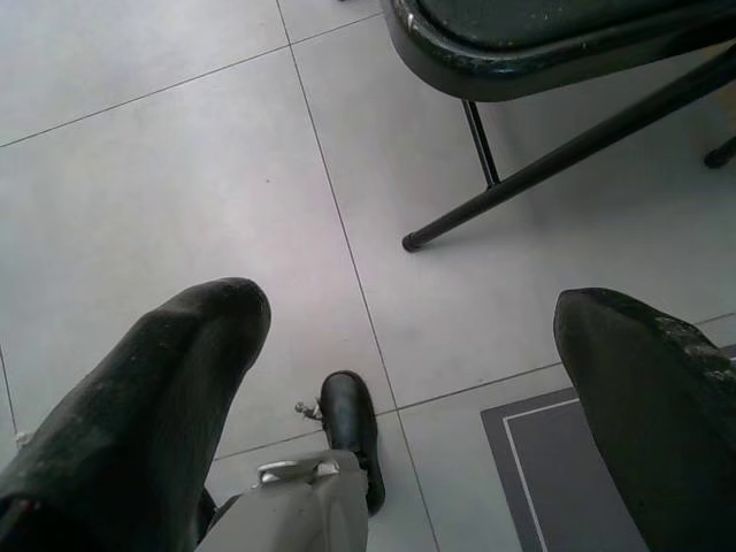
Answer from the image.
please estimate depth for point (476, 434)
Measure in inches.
~25.0 in
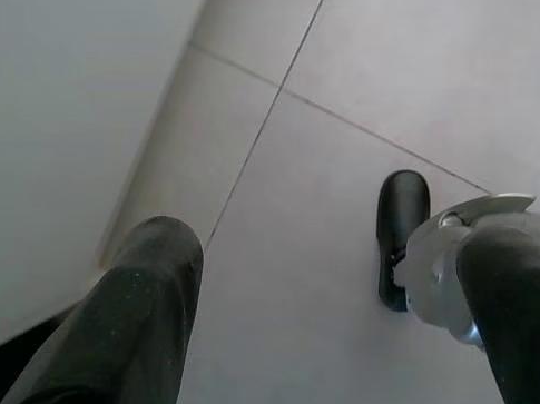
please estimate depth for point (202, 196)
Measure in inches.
~25.0 in
